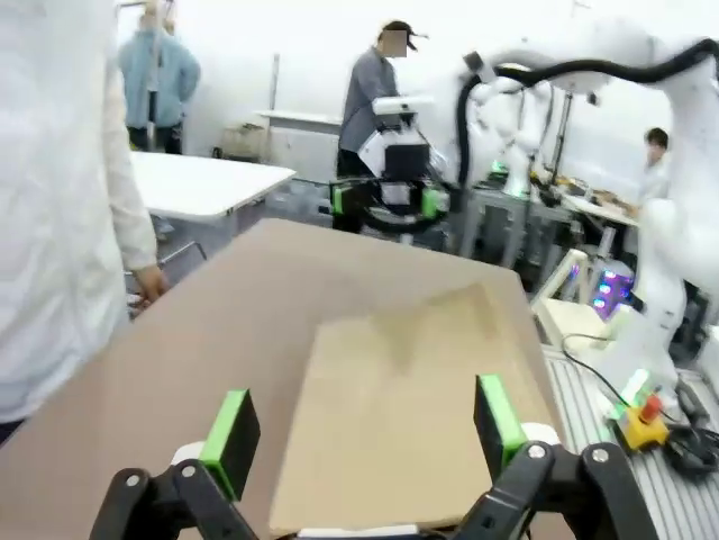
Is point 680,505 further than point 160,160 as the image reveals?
No

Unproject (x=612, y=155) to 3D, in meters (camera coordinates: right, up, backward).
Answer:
(1.410, 0.682, -1.942)

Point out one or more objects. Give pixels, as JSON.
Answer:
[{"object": "lid", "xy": [393, 417]}]

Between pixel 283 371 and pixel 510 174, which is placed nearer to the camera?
pixel 283 371

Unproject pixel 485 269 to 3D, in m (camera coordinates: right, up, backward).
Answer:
(0.265, 0.015, -0.856)

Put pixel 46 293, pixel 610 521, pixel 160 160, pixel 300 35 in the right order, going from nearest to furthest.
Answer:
pixel 610 521, pixel 46 293, pixel 160 160, pixel 300 35

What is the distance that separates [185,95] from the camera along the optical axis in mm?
2162

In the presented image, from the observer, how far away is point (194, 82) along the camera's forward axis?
2.146m

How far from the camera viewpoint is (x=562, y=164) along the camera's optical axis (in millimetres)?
2266

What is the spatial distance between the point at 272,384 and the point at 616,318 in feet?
2.757

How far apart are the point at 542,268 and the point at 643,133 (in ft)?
3.991

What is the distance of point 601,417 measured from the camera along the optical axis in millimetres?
653

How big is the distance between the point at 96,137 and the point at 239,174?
81.4cm

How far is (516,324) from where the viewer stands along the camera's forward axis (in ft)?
2.168

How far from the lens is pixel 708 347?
6.450ft

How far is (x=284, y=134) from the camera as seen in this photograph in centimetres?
349.4

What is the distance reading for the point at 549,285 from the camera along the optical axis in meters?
1.242

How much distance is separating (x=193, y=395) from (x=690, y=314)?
2.899 meters
